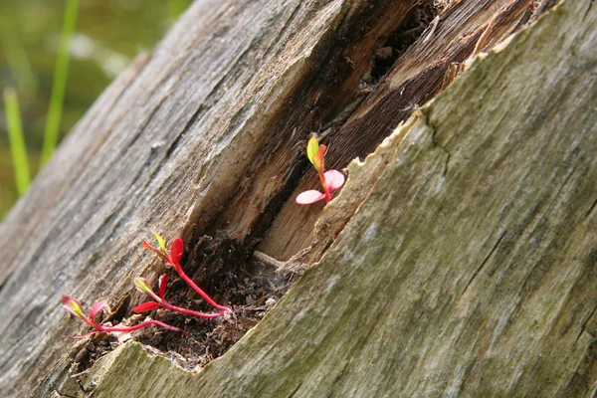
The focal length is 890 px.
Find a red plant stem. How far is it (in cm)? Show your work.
Location: (137, 326)
Endpoints: (97, 329), (180, 329)
Size in the image = 180 − 97 = 83 px
True size ≈ 2.7 cm
Distance = focal length × true size / size in the image = 890 × 2.7 / 83 = 29.0 cm
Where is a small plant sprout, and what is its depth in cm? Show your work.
Location: (99, 326)
Endpoints: (63, 305), (182, 330)
Size in the image = √((182 − 63)² + (330 − 305)²) = 122 px
True size ≈ 4.1 cm
Distance = focal length × true size / size in the image = 890 × 4.1 / 122 = 29.9 cm
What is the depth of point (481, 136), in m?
0.26
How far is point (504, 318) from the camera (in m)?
0.26
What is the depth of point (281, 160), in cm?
30.5
